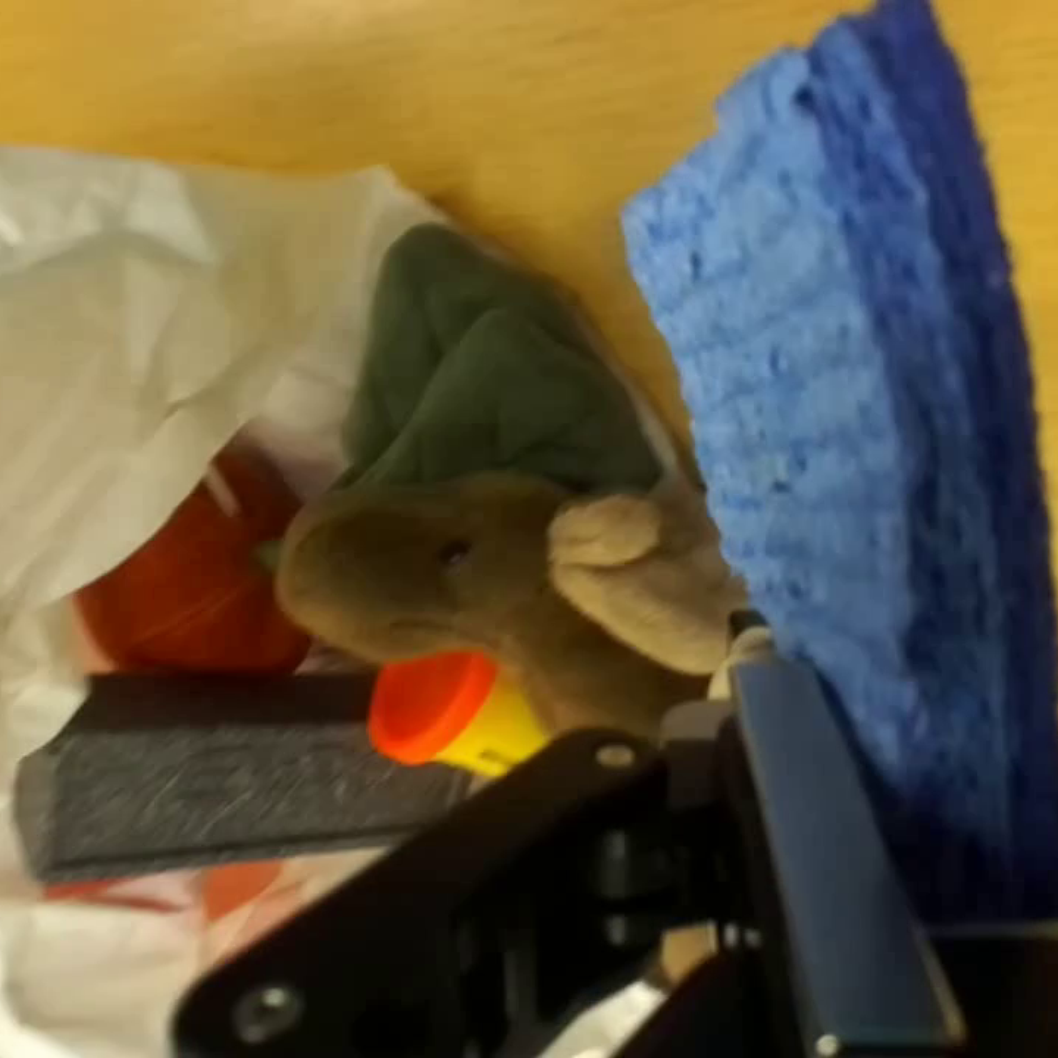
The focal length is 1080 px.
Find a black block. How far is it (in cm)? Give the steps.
Location: (234, 781)
Edge pixels: (237, 673), (256, 860)
Apparent size = √((256 − 237)² + (860 − 673)²) = 188 px
Actual size ≈ 5.4 cm
Distance = focal length × actual size ÷ apparent size = 1080 × 5.4 ÷ 188 = 31.0 cm
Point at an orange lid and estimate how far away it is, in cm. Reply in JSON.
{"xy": [441, 713], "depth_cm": 27.7}
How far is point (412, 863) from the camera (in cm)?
10.0
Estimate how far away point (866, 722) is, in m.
0.10
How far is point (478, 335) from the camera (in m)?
0.26
